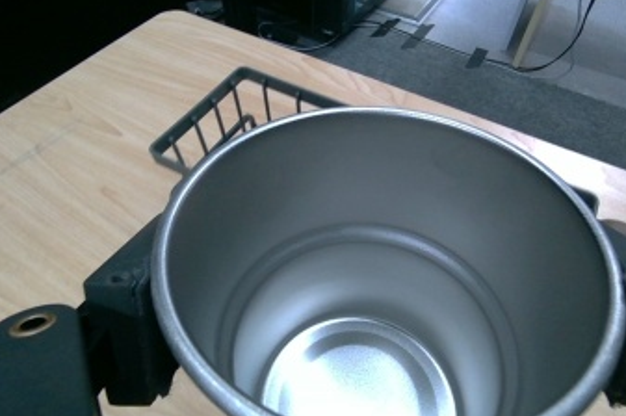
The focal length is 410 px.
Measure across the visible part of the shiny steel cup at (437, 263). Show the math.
Actual size: about 7.8 cm
Endpoints: (153, 263), (615, 263)
Size in the image = 615 - 153 = 462 px
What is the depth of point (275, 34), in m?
1.60
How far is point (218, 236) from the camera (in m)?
0.09
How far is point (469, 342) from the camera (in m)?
0.10
